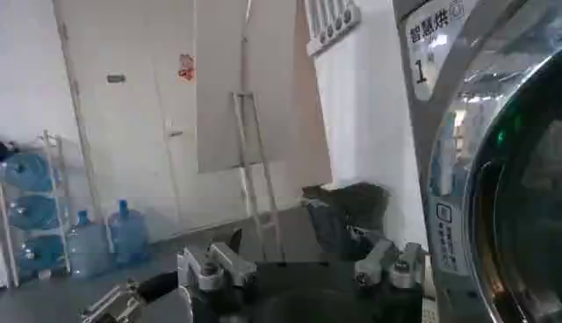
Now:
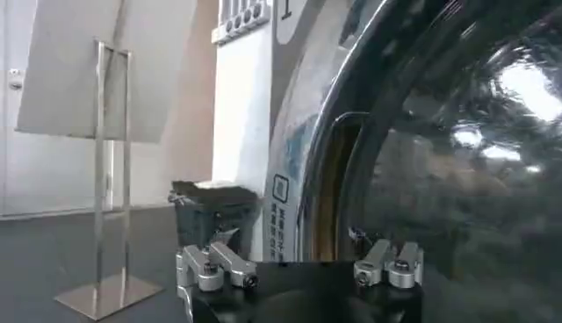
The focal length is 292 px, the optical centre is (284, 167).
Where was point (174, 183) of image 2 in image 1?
[304, 190]
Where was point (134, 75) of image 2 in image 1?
[261, 109]
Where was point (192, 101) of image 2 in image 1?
[297, 109]
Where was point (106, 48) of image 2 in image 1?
[238, 95]
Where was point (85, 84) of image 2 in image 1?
[230, 127]
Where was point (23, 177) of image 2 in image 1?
[188, 200]
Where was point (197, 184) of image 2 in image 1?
[323, 187]
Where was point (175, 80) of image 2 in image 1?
[290, 102]
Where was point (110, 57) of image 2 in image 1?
[242, 101]
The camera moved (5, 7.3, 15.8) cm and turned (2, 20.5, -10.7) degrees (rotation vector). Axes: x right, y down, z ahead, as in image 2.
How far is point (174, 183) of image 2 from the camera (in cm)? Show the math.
Same point in image 1: (304, 190)
Lens distortion: small
Without the rotation = (304, 190) rotated by (-2, -20.5, 10.7) degrees = (192, 195)
Shift in x = 192 - 174 = 18 px
Pixels from centre = 192 - 284 = -92 px
Depth = (focal length * move right - pixels from centre * move ahead) / shift = (292 * 5 - (-92) * 15.8) / 18 = (1460 - (-1453.6)) / 18 = 2913.6 / 18 = 161.9 cm
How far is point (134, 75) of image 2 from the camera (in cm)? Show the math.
Same point in image 1: (261, 109)
Lens distortion: small
Without the rotation = (261, 109) rotated by (-2, -20.5, 10.7) degrees = (161, 101)
Shift in x = 161 - 134 = 27 px
Pixels from centre = 161 - 284 = -123 px
Depth = (focal length * move right - pixels from centre * move ahead) / shift = (292 * 5 - (-123) * 15.8) / 27 = (1460 - (-1943.4)) / 27 = 3403.4 / 27 = 126.1 cm
